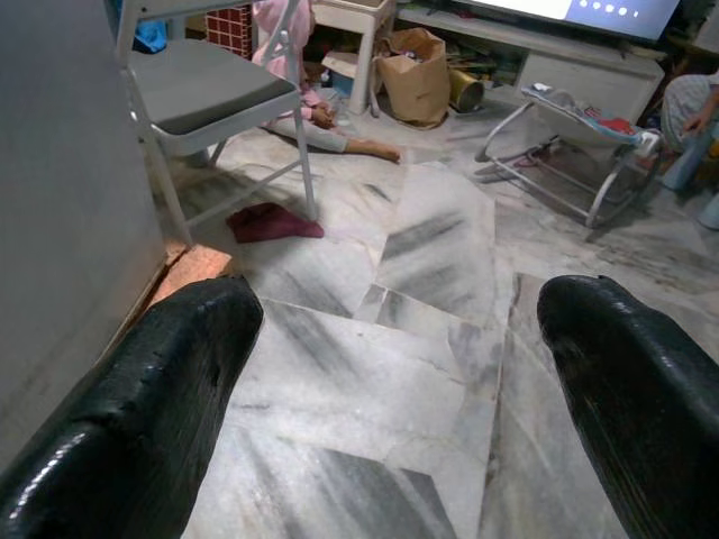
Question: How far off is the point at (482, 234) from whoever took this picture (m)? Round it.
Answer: The point at (482, 234) sits about 1.39 m away.

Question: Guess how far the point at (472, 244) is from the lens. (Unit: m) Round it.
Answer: It's about 1.34 m away.

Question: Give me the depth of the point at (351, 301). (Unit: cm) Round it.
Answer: Close to 112 cm.

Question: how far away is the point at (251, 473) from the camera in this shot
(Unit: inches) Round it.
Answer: The depth is 32 in.

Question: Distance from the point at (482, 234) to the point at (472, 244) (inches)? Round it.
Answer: Somewhere around 3 in.

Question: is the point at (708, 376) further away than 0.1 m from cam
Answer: Nope

